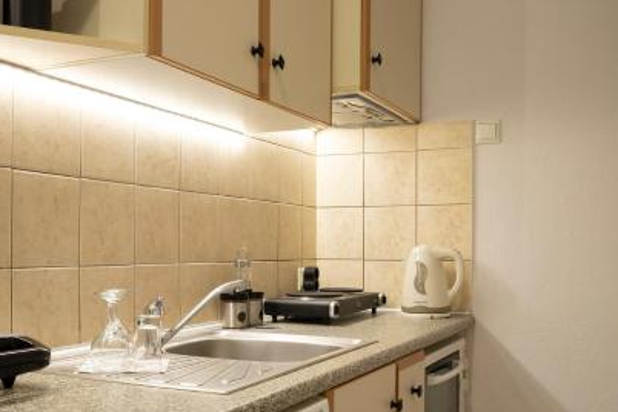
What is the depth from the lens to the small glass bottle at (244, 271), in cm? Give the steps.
Edge pixels: (242, 246), (243, 290)
Real size across the line of sight ≈ 13.9 cm
Size in the image = √((243 − 242)² + (290 − 246)²) = 44 px
Focal length ≈ 680 px
Distance = focal length × real size / size in the image = 680 × 13.9 / 44 = 214.8 cm
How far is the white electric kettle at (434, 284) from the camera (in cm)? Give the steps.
Edge pixels: (432, 246), (432, 314)
Real size across the line of sight ≈ 23.8 cm
Size in the image = 314 − 246 = 68 px
Distance = focal length × real size / size in the image = 680 × 23.8 / 68 = 238.0 cm
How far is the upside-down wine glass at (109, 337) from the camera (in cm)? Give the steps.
Edge pixels: (124, 289), (100, 374)
Real size across the line of sight ≈ 18.1 cm
Size in the image = √((124 − 100)² + (374 − 289)²) = 88 px
Distance = focal length × real size / size in the image = 680 × 18.1 / 88 = 139.9 cm
